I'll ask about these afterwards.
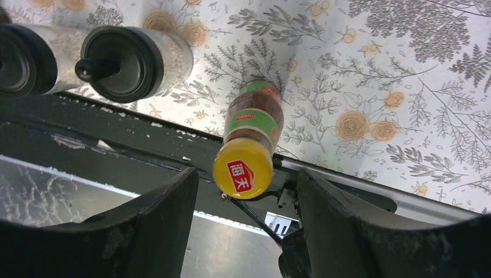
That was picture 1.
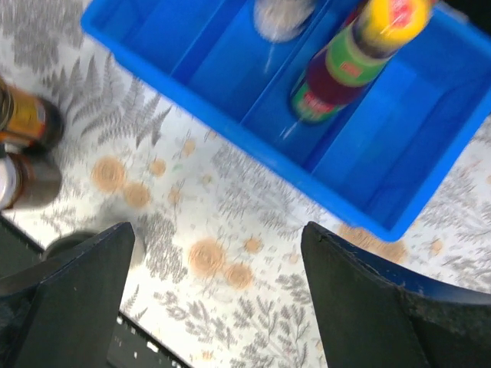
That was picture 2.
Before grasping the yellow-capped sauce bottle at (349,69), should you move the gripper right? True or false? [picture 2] True
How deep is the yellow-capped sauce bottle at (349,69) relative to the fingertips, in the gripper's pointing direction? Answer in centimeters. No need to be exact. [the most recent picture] 13
